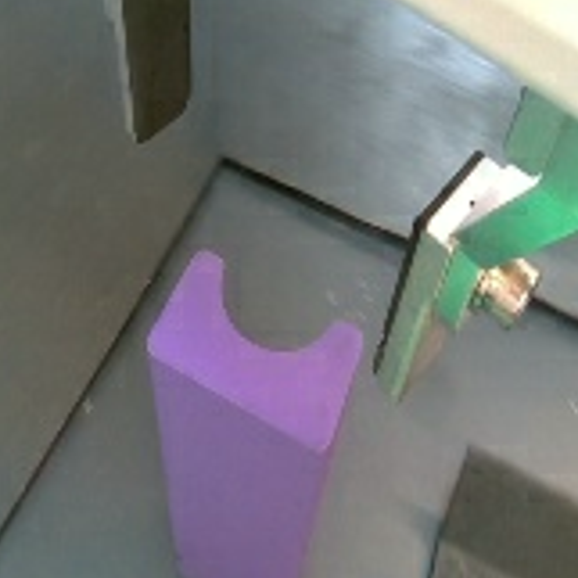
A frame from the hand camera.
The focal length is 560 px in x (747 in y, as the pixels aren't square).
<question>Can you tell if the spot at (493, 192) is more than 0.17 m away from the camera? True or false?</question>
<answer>False</answer>
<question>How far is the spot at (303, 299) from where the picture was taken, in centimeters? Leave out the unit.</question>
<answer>37.6</answer>
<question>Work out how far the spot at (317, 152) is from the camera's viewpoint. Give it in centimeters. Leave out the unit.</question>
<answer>40.9</answer>
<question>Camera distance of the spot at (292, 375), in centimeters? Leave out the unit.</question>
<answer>16.7</answer>
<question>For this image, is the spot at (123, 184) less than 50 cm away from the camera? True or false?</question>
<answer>True</answer>
